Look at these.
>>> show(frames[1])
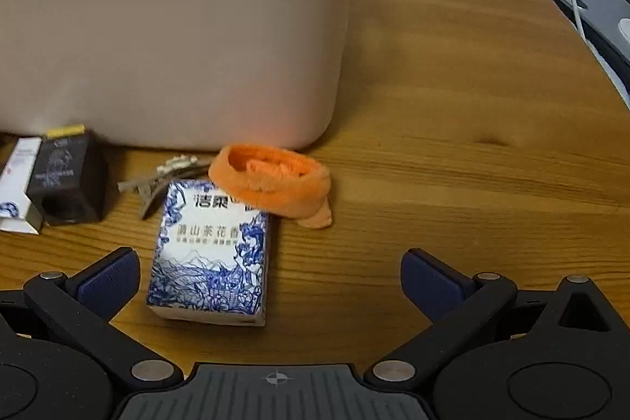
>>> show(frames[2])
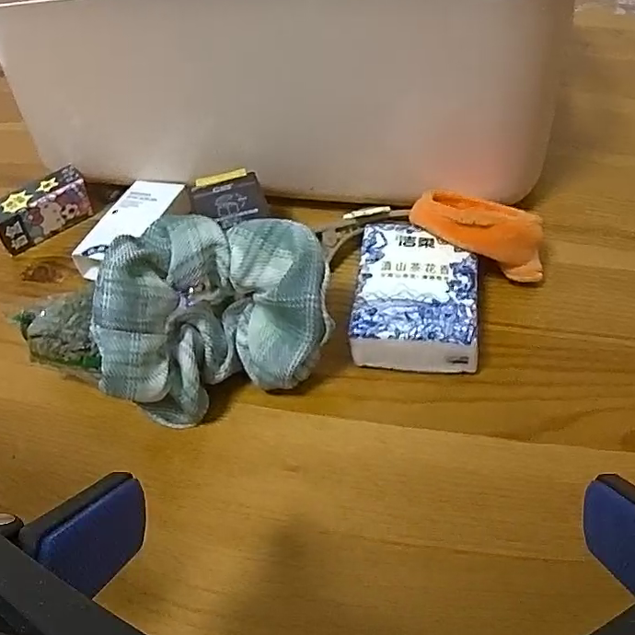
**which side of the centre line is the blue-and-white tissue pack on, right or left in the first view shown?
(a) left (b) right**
(a)

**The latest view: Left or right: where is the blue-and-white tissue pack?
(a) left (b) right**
(b)

